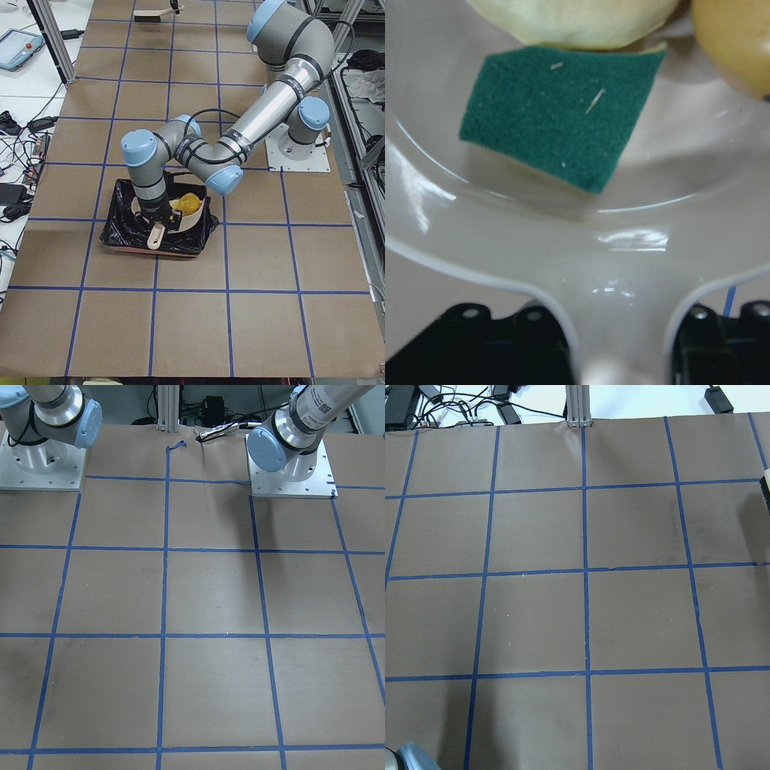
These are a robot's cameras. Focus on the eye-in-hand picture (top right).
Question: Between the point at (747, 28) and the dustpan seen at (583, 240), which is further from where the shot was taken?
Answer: The dustpan seen at (583, 240).

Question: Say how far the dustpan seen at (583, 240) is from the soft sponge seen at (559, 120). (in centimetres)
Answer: 5.1 centimetres.

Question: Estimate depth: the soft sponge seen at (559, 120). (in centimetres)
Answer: 15.5 centimetres.

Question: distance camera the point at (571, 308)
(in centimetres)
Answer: 11.9 centimetres.

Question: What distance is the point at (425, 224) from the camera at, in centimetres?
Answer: 15.0 centimetres.

